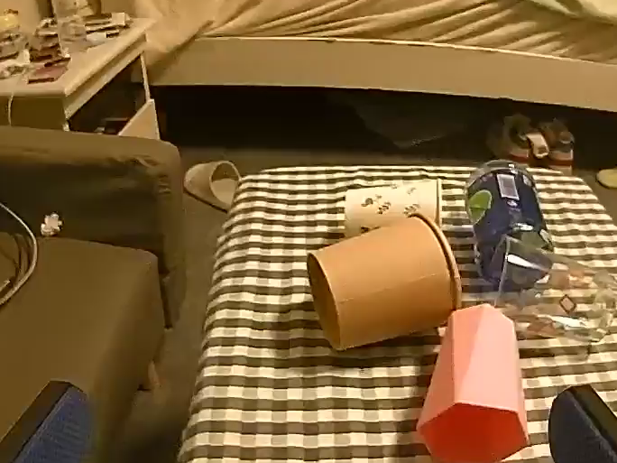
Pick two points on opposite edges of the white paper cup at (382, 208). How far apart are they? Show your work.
True span ≈ 8.2 cm
Edge pixels: (343, 214), (440, 200)
Span in pixels = √((440 − 343)² + (214 − 200)²) = 98 px
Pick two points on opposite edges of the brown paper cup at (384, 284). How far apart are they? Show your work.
True span ≈ 7.6 cm
Edge pixels: (366, 232), (403, 335)
Span in pixels = √((403 − 366)² + (335 − 232)²) = 109 px
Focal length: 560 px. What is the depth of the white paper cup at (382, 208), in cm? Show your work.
Depth = focal length × true span ÷ span in pixels = 560 × 8.2 ÷ 98 = 46.9 cm
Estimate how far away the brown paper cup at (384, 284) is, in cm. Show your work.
Depth = focal length × true span ÷ span in pixels = 560 × 7.6 ÷ 109 = 39.0 cm
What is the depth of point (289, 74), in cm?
147.2
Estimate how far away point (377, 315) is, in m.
0.368
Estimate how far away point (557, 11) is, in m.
1.282
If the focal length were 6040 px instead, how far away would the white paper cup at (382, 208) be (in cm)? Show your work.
Depth = focal length × true span ÷ span in pixels = 6040 × 8.2 ÷ 98 = 505.4 cm
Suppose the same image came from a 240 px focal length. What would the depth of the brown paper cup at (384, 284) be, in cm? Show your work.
Depth = focal length × true span ÷ span in pixels = 240 × 7.6 ÷ 109 = 16.7 cm
